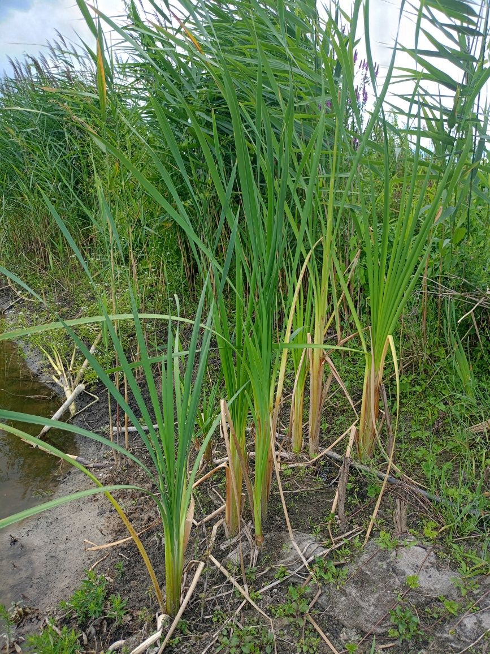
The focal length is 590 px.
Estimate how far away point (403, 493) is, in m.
1.547
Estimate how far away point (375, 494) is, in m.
1.528
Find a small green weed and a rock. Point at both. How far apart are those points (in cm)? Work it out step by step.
Small green weed: at (95, 601), depth ≈ 137.2 cm
Rock: at (386, 585), depth ≈ 131.6 cm
Difference across the image ≈ 67.3 cm
Depth difference = 137.2 - 131.6 = 5.6 cm
Straight-line distance = sqrt(difference across the image^2 + depth difference^2) = sqrt(67.3^2 + 5.6^2) = 67.5 cm
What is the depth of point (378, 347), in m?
1.507
